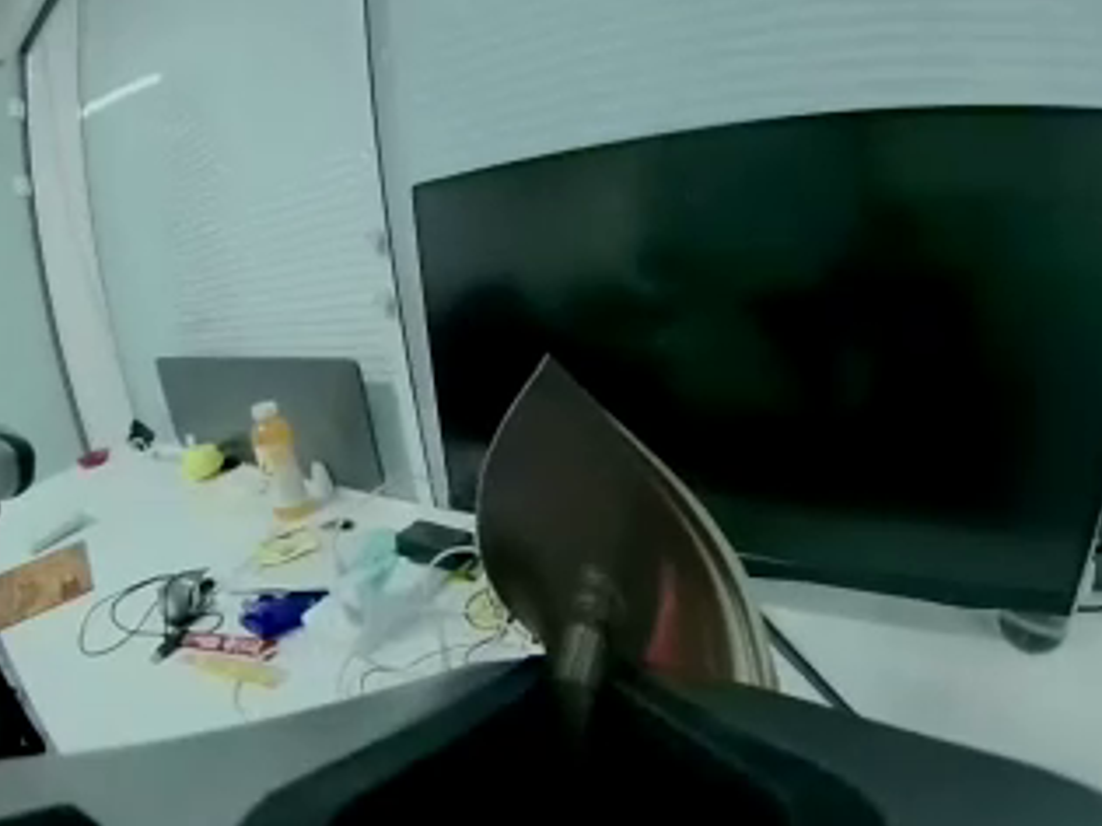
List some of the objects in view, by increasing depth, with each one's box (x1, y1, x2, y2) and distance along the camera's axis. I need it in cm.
blue plastic object: [241, 588, 329, 640]; 53.3 cm
orange bottle: [252, 399, 318, 522]; 78.9 cm
gray office chair: [157, 357, 385, 490]; 84.2 cm

